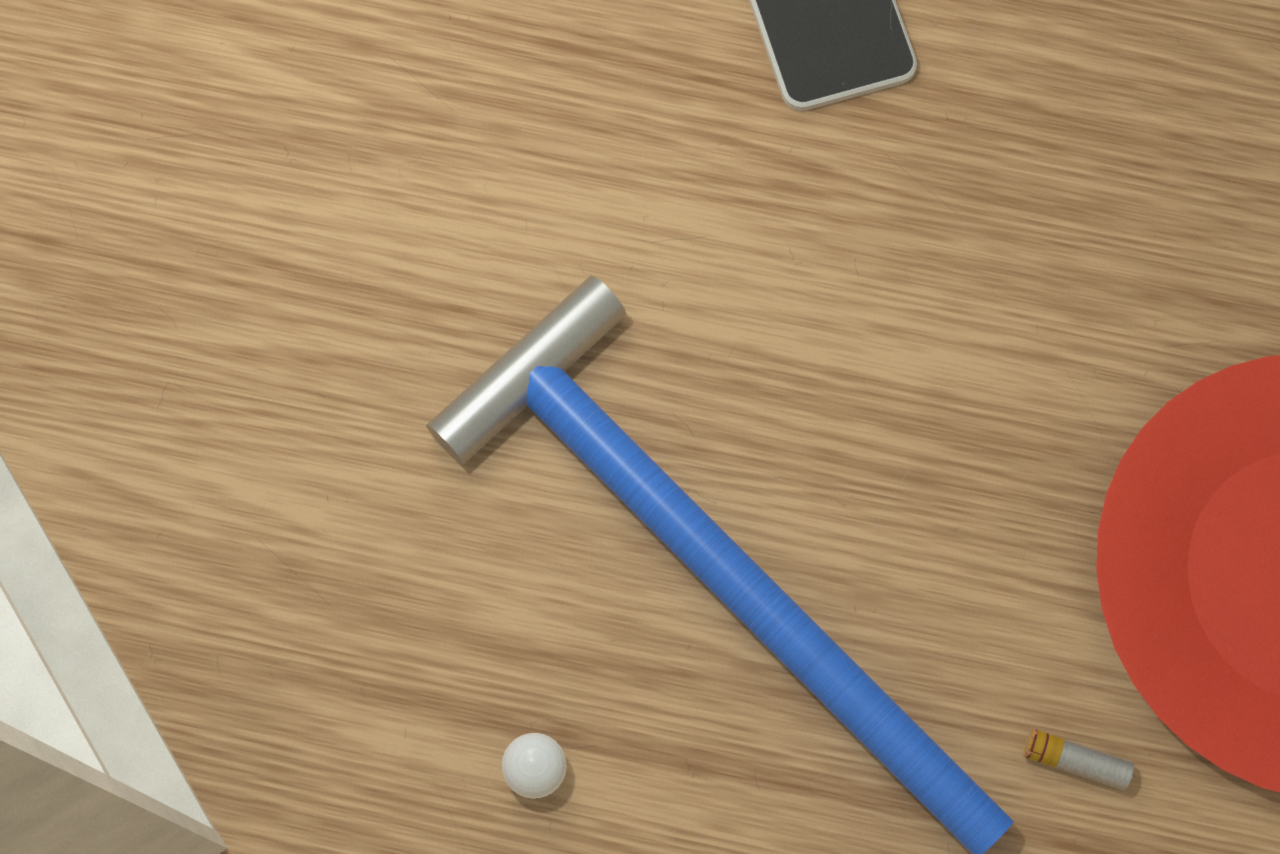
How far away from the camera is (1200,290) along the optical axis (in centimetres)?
111.6

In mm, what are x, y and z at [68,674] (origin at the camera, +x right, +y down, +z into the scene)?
(-270, 117, 1046)

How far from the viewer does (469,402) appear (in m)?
1.067

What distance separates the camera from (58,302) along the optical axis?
1.103 m

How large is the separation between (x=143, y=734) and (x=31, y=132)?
317 millimetres

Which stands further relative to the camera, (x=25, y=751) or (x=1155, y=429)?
(x=1155, y=429)

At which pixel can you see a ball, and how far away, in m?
(534, 765), 1.018 m

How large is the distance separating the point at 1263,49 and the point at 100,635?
0.660 metres

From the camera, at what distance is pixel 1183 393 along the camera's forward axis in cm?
108.5

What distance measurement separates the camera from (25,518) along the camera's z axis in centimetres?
106.5

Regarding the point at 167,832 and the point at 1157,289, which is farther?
the point at 1157,289

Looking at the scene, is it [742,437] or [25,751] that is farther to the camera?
[742,437]

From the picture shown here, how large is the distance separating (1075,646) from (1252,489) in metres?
0.119

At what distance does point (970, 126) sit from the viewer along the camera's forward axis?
113.7cm

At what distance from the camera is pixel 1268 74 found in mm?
1148

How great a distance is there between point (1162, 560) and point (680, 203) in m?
0.297

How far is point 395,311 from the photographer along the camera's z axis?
3.626ft

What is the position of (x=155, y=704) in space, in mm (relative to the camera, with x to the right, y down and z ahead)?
(-230, 132, 1052)
